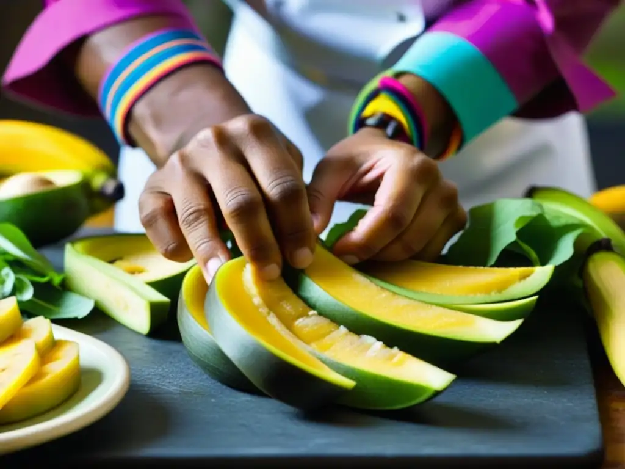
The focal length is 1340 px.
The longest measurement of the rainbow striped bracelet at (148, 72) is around 6.7 centimetres.
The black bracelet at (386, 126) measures 1.0 centimetres across.
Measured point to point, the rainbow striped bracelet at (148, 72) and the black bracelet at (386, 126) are 13.3 centimetres apart.
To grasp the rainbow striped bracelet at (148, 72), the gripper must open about 2.5 centimetres.
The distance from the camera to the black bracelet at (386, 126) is 73.8 centimetres.
